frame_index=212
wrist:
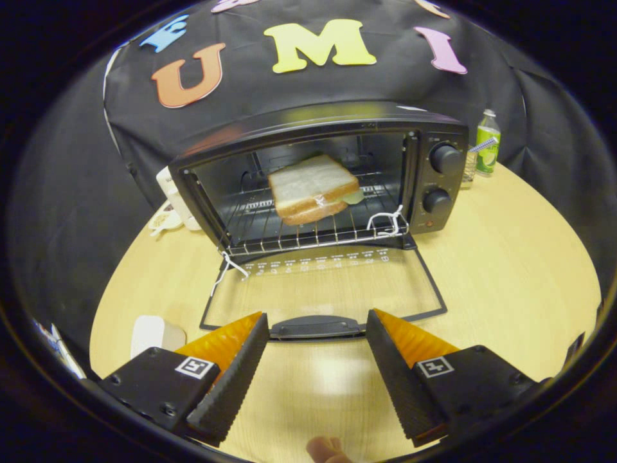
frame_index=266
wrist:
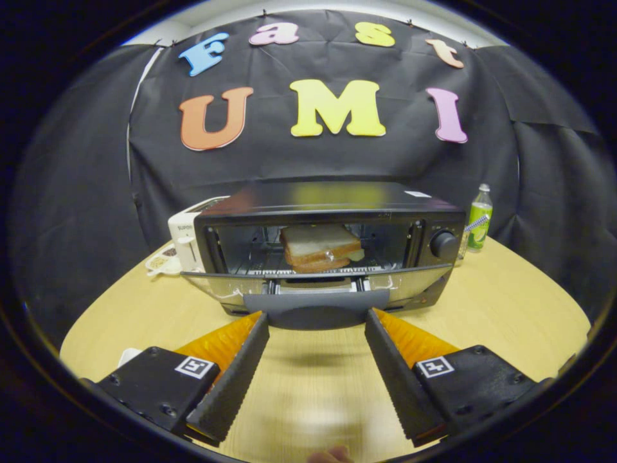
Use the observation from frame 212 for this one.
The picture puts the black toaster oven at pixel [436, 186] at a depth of 21cm.
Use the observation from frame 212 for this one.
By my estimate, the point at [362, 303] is 22cm from the camera.
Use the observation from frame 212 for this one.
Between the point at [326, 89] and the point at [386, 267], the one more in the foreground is the point at [386, 267].
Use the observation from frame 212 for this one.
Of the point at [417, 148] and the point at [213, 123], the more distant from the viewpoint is the point at [213, 123].
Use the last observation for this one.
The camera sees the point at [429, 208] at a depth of 21cm.
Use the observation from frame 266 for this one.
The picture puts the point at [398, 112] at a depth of 70cm.
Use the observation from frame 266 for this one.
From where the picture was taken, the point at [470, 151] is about 69cm away.
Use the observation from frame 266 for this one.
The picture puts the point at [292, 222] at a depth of 21cm.
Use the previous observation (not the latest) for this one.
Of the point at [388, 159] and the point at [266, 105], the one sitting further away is the point at [266, 105].
